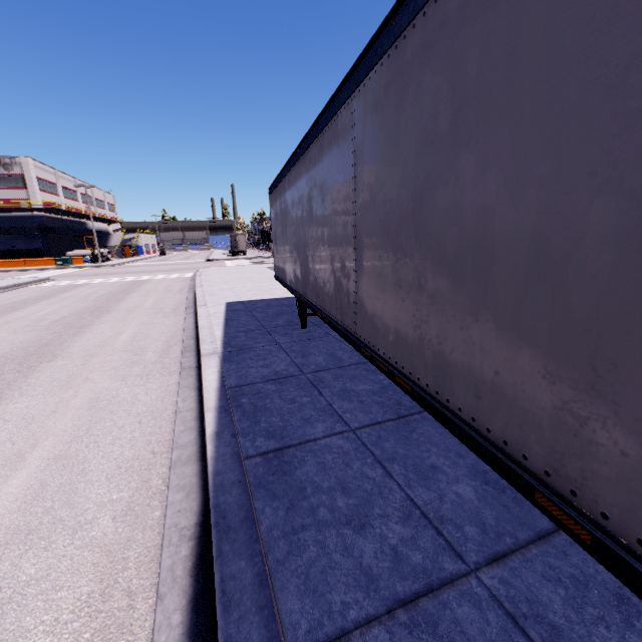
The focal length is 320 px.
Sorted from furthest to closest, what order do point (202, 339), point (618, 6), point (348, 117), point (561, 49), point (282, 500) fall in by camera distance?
point (202, 339) → point (348, 117) → point (282, 500) → point (561, 49) → point (618, 6)

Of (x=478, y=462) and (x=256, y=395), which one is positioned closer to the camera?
(x=478, y=462)

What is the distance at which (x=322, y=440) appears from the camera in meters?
3.53

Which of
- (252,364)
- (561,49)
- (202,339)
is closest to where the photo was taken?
(561,49)

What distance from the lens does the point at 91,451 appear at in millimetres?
3920

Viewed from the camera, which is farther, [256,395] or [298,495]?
[256,395]

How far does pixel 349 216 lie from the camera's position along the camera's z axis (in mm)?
3562

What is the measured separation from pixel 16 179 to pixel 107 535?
2510 inches

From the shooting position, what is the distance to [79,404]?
5109 mm

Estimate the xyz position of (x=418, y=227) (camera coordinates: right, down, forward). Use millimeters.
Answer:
(693, -664, 2273)

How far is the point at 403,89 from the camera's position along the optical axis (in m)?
2.29

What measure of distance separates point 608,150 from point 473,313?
35.8 inches

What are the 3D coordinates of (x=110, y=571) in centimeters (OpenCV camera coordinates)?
(-162, 192, 247)

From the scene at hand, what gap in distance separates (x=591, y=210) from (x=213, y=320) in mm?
8995

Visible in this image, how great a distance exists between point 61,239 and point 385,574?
68193 mm

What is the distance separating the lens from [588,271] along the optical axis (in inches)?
47.8

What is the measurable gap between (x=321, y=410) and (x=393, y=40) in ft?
12.2

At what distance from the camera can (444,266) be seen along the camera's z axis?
204 cm

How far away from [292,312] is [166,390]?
16.1 ft

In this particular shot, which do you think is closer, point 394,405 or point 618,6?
point 618,6

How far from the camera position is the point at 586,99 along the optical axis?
1161 mm

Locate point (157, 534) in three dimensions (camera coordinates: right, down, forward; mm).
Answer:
(-1406, 1839, 2770)

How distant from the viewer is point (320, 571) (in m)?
2.14
